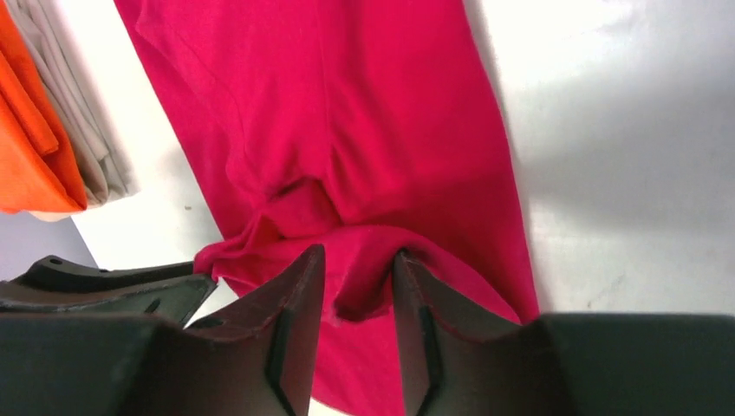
From the surface at (609, 305), how far is the surface at (544, 224)?
Approximately 4.2 centimetres.

ok so the surface at (524, 313) and the surface at (407, 312), which one is further away from the camera in this shot
The surface at (524, 313).

So how far away from us is the surface at (689, 207) in this picture?
Approximately 12.6 centimetres.

Between the surface at (407, 312) and the surface at (689, 207), what's the distance?
Approximately 10.5 centimetres.

in the picture how much farther away the surface at (247, 87) is than the surface at (544, 224)
Approximately 5.2 centimetres.

How much distance separates the camera from the surface at (374, 381)?
Approximately 25.4 centimetres.

